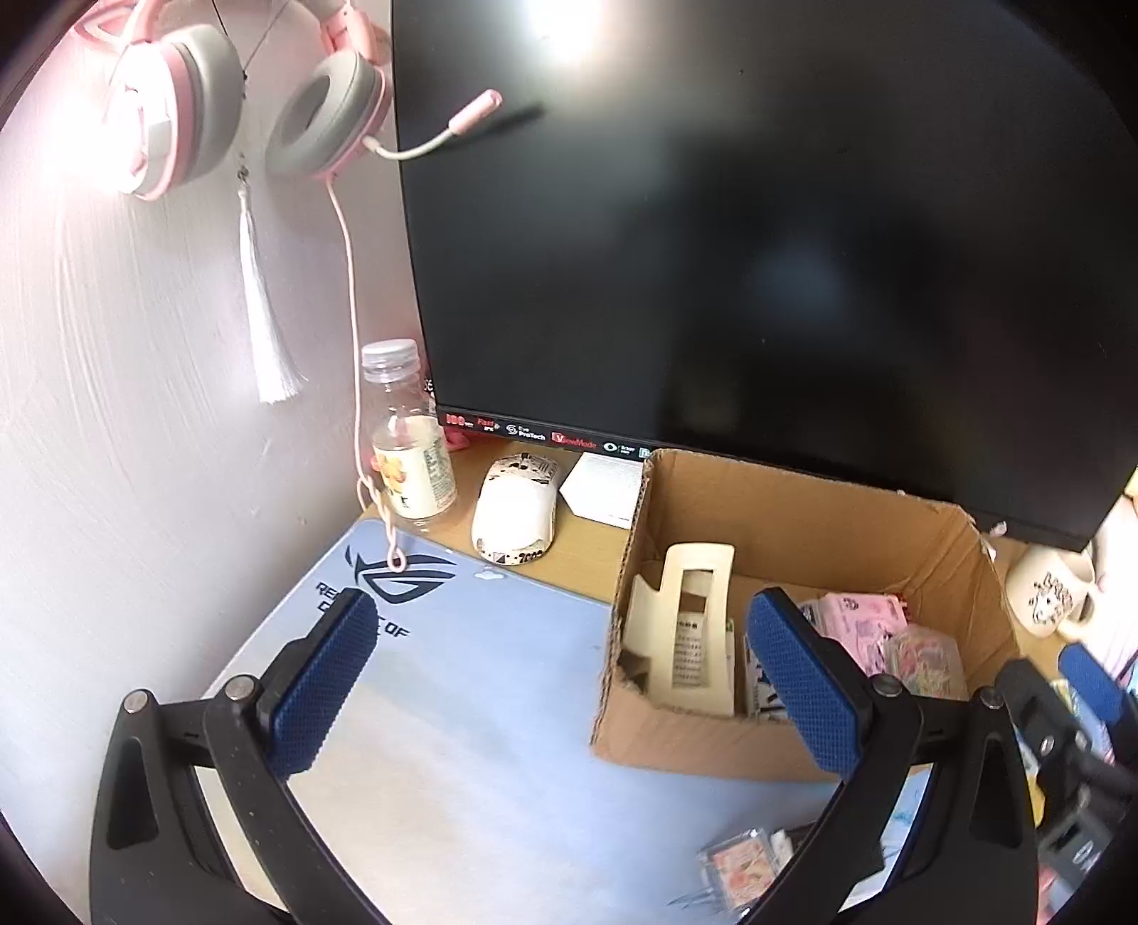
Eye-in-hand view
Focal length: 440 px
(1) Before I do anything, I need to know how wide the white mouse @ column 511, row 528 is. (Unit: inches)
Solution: 2.4 in.
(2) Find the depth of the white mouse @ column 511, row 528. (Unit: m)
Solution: 0.317 m.
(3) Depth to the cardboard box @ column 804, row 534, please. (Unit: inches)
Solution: 10.1 in.
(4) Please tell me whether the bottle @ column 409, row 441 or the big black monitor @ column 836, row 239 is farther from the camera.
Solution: The bottle.
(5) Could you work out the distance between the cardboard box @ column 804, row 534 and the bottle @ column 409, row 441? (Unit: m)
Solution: 0.280 m.
